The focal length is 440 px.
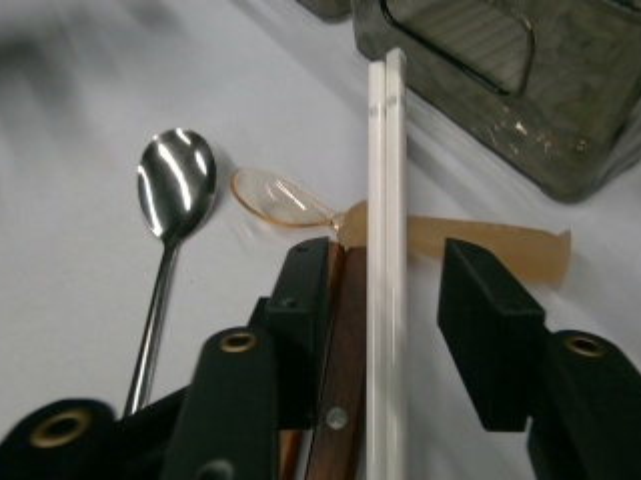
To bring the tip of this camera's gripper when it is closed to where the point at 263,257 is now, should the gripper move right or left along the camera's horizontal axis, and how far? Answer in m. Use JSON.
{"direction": "left", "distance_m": 0.037}

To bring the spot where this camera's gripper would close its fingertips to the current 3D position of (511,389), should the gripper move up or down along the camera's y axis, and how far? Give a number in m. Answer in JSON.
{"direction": "down", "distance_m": 0.018}

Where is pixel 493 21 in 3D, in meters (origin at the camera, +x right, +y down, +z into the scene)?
(0.059, -0.074, 0.144)

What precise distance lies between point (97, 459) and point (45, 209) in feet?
0.65

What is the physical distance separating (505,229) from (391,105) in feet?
0.22

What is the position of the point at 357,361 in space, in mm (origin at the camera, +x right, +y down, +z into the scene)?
(12, 38, 135)

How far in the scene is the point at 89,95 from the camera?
0.867 ft

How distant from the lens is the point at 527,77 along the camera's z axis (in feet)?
0.47

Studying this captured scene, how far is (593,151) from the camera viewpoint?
142 mm

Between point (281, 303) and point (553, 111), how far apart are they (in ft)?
0.40

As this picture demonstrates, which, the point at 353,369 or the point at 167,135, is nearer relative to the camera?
the point at 353,369

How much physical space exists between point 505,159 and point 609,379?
0.14 m

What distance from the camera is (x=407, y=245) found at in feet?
0.51

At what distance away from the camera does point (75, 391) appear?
0.16m

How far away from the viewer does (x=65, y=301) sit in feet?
0.60

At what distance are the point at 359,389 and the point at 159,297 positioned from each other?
3.50 inches

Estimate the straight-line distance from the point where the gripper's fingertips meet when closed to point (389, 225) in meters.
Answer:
0.04

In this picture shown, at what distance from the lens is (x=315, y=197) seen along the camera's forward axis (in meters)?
0.19

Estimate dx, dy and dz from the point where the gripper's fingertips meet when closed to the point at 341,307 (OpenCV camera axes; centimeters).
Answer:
(-0.7, 1.6, 3.4)

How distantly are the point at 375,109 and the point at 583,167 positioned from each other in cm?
8.1

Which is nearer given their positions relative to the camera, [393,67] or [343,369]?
[343,369]

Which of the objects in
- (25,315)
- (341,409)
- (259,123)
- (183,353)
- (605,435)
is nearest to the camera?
(605,435)

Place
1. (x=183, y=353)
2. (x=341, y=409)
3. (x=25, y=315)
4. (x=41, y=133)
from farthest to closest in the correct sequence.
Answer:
(x=41, y=133) > (x=25, y=315) > (x=183, y=353) > (x=341, y=409)

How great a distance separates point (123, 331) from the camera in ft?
0.55

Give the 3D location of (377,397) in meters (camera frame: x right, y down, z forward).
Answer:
(0.017, 0.047, 0.129)

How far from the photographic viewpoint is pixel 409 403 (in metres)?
0.14

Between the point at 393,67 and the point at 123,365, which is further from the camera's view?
the point at 393,67
